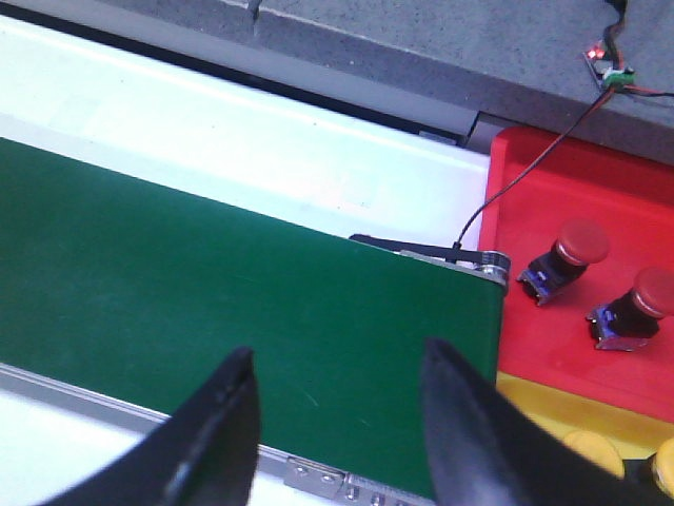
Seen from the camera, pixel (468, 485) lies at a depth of 6.8 cm.
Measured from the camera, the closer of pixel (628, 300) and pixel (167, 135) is pixel (628, 300).
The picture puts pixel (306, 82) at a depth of 52.0 cm.
